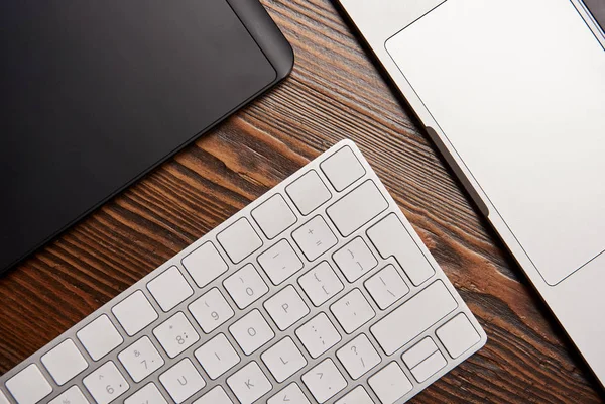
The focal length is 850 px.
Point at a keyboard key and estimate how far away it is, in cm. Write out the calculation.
Pixel: (413, 317)
Opposite edges: (378, 342), (449, 292)
Apparent span = sqrt((449 - 378)^2 + (342 - 292)^2) = 87 px
Actual span ≈ 4.0 cm
Depth = focal length * actual span / apparent span = 850 * 4.0 / 87 = 39.1 cm
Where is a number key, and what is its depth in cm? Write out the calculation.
Pixel: (175, 334)
Opposite edges: (159, 342), (193, 327)
Apparent span = sqrt((193 - 159)^2 + (342 - 327)^2) = 37 px
Actual span ≈ 1.7 cm
Depth = focal length * actual span / apparent span = 850 * 1.7 / 37 = 39.1 cm
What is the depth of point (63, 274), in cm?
40.3
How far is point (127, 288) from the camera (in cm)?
40.0
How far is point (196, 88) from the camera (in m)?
0.393
